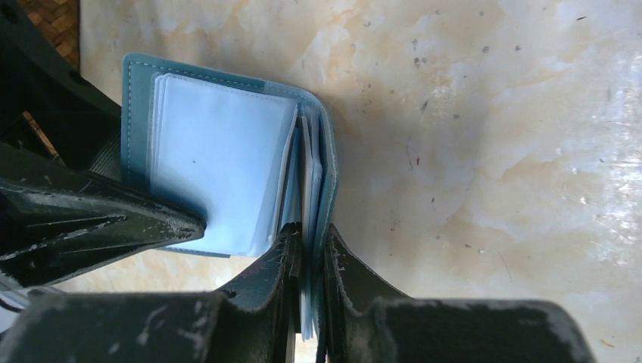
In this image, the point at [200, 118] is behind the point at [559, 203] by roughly 26 mm.
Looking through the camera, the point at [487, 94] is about 122 mm away.
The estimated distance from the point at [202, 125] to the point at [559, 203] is 150 mm.
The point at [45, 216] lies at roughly 134 mm from the camera.
